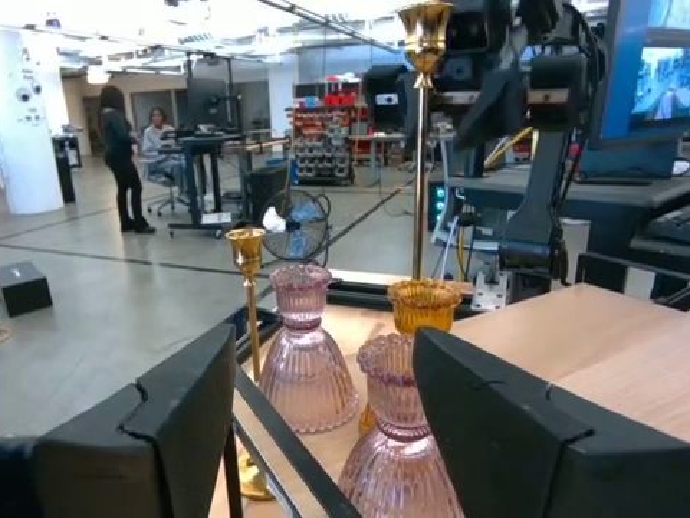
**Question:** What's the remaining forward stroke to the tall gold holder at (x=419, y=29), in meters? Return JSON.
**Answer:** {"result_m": 0.187}

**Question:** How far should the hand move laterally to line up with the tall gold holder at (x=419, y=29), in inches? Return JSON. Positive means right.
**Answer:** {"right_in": 2.5}

